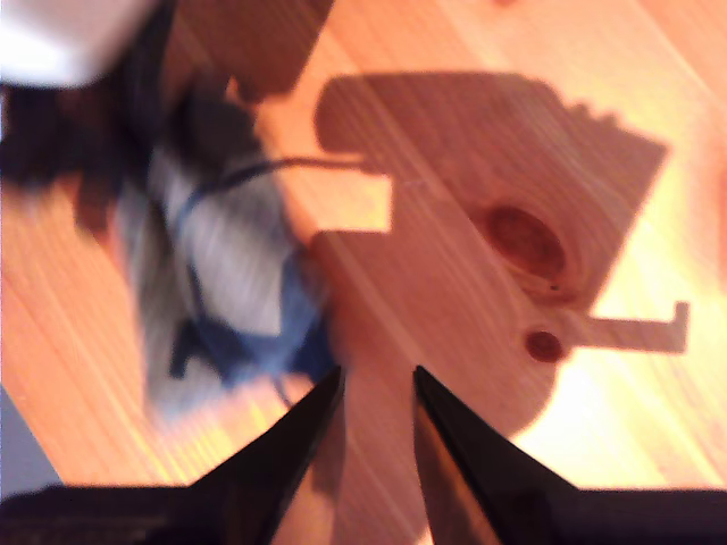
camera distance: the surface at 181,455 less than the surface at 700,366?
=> no
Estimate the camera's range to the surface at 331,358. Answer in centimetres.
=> 22.0 centimetres
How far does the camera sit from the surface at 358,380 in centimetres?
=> 21.7 centimetres
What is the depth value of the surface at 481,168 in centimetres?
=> 20.3 centimetres
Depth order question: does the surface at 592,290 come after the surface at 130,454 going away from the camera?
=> no
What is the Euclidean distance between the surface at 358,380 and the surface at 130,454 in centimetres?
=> 11.8 centimetres
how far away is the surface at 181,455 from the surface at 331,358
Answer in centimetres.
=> 8.7 centimetres
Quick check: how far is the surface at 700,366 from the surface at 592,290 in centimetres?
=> 4.6 centimetres
